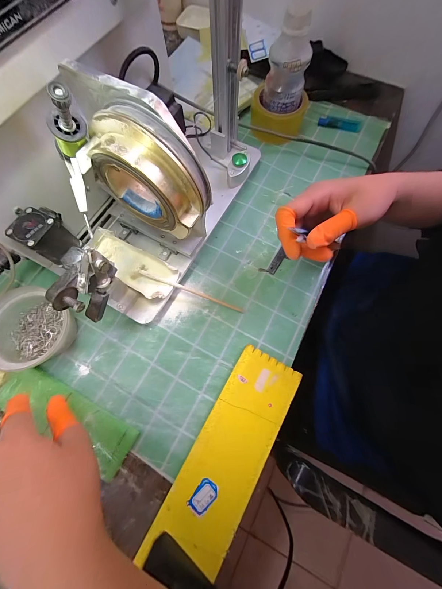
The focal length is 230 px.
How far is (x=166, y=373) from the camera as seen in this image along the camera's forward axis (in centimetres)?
31.5

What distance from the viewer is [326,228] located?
0.223 m

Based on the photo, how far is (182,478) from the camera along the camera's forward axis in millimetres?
271

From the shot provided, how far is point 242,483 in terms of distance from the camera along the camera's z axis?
27.2 centimetres

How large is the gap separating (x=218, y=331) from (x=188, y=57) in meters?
0.542

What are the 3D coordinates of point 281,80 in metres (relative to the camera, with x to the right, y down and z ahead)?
(0.094, -0.330, 0.346)

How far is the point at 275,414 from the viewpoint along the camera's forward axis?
0.288m

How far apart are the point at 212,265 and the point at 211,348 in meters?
0.124

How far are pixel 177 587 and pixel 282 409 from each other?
0.172m

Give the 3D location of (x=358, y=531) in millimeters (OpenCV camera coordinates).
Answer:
(171, 293, 300)

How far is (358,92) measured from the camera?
45.2 cm

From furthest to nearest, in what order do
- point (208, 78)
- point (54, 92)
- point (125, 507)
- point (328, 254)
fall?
point (208, 78) > point (125, 507) > point (328, 254) > point (54, 92)

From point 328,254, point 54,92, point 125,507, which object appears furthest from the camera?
point 125,507

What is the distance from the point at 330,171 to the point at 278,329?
0.999 feet

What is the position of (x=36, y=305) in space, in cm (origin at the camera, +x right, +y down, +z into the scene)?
(-24.6, 1.4, 31.6)

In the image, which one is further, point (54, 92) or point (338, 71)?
point (338, 71)

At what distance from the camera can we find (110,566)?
0.566 ft

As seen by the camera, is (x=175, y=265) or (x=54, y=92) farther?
(x=175, y=265)

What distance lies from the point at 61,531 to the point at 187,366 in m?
0.173

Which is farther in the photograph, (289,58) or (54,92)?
(289,58)

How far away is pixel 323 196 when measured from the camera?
0.771ft

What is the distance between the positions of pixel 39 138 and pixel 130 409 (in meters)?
0.330

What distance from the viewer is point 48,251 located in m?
0.269
